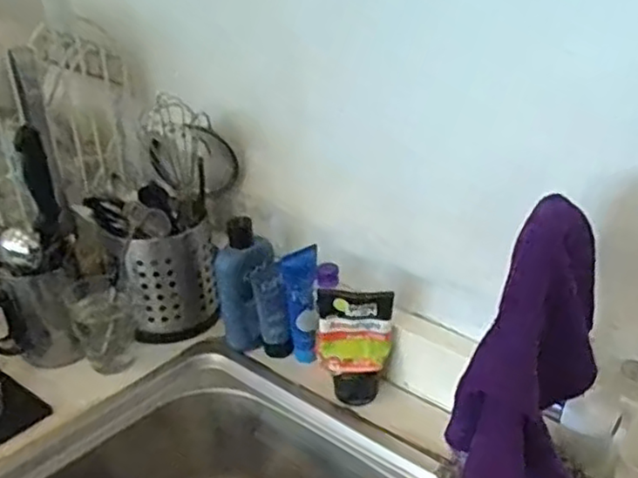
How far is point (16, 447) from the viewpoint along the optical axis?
698mm

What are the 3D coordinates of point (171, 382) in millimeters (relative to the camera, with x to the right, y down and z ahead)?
(-163, 161, 776)

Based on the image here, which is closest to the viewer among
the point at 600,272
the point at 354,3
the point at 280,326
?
the point at 600,272

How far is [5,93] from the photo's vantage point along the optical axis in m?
0.805

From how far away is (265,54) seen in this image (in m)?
0.762

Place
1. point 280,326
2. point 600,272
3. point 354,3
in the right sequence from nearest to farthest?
point 600,272
point 354,3
point 280,326

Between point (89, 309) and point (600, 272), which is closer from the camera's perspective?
point (600, 272)

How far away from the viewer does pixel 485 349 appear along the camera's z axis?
0.391m

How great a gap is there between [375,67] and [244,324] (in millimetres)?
320

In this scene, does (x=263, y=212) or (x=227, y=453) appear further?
(x=263, y=212)

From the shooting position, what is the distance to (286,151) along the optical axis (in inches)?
31.17

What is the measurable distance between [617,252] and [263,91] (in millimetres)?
426

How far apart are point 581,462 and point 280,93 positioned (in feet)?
1.603

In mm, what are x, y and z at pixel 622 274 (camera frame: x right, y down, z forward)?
(250, 29, 545)

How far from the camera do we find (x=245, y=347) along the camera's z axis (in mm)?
812

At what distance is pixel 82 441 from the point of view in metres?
0.707

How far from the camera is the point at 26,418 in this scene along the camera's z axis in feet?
2.353

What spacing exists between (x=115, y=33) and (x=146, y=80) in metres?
0.063

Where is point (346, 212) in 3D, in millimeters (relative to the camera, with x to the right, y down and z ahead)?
(32, -30, 783)

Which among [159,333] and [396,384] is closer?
[396,384]

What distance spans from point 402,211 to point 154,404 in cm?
34.0

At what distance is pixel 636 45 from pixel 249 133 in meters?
0.416

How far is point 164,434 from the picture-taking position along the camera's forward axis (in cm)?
74.3
